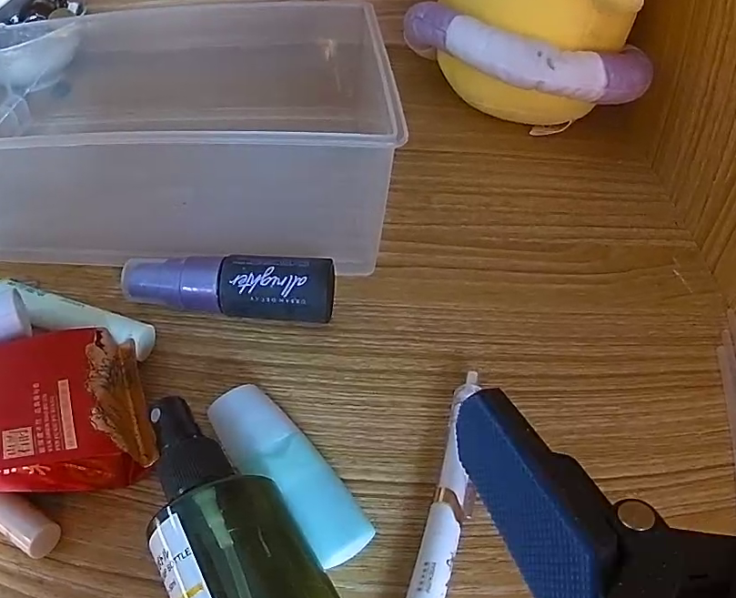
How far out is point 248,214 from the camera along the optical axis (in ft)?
0.724

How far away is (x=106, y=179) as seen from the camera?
201 mm

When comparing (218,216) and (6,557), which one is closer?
(6,557)

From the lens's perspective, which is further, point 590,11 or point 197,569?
point 590,11

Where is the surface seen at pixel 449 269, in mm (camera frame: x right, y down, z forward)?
(38, -13, 259)

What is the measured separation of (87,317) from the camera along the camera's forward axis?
203mm

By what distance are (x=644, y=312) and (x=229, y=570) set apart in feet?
0.705

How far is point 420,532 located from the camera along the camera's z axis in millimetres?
176

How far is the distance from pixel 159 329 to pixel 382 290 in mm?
97

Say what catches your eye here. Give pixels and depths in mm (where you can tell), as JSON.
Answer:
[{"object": "empty clear bin", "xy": [139, 144]}, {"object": "purple bottle", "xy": [230, 288], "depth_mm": 213}, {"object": "desk", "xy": [548, 271], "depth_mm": 263}, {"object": "green spray bottle", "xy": [244, 581], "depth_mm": 121}]

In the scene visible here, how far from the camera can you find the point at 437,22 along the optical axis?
0.283m

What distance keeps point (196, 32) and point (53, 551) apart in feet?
0.958

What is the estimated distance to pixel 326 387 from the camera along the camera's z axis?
21.1 cm

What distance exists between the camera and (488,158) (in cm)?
32.3

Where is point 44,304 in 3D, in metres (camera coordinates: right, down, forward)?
(-0.133, 0.005, 0.205)

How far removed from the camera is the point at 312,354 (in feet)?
0.725

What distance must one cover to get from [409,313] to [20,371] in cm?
15.6

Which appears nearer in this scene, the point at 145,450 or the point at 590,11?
the point at 145,450
